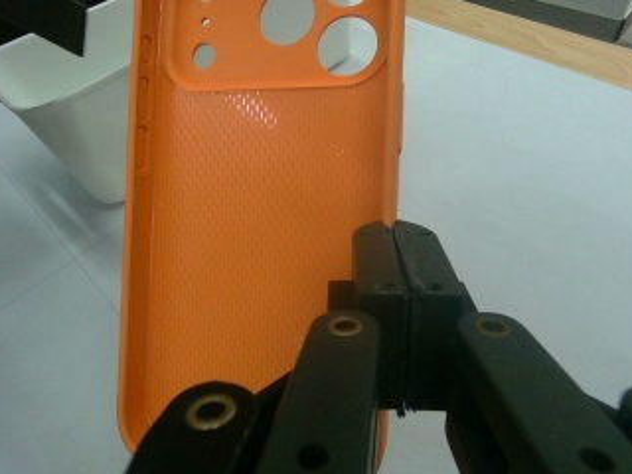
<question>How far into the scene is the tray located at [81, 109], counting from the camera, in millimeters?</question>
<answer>Around 271 millimeters.</answer>
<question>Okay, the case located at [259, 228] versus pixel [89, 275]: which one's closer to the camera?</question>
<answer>The case located at [259, 228].</answer>
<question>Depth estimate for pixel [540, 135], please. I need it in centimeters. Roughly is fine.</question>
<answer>Around 32 centimeters.</answer>
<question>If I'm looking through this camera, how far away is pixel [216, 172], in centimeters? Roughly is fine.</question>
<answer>Around 11 centimeters.</answer>
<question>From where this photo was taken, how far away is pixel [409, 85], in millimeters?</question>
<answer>Around 376 millimeters.</answer>
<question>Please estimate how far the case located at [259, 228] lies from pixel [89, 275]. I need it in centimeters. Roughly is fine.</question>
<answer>Around 23 centimeters.</answer>
